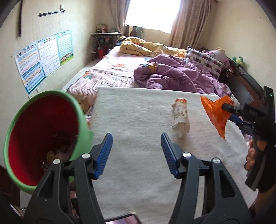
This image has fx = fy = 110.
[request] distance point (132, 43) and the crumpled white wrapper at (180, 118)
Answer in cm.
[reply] 168.8 centimetres
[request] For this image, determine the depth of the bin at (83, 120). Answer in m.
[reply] 0.175 metres
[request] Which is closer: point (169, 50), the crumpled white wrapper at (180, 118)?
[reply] The crumpled white wrapper at (180, 118)
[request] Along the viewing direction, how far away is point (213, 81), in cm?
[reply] 101.8 centimetres
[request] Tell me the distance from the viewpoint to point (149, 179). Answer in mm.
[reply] 164 millimetres
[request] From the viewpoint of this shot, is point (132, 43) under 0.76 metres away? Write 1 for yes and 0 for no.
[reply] 0
